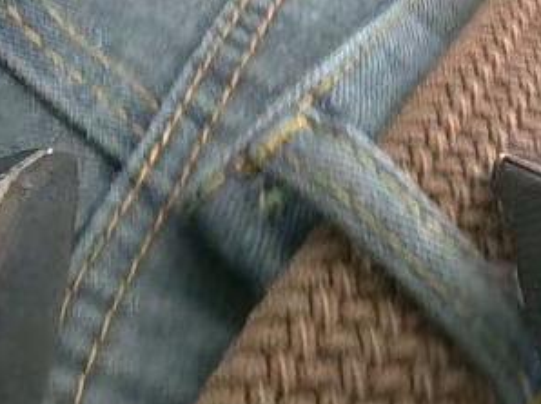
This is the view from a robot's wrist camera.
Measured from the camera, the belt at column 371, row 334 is 9.0 centimetres away.
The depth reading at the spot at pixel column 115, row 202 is 10.0 centimetres.
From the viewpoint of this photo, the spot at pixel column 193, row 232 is 10.2 centimetres away.
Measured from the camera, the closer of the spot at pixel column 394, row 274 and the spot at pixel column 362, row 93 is the spot at pixel column 394, row 274.
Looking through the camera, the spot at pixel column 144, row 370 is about 9.3 centimetres away.
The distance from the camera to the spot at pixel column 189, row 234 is 10.2 centimetres.
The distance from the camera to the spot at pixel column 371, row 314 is 9.1 centimetres.
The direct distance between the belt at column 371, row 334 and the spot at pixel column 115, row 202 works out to 3.9 centimetres.
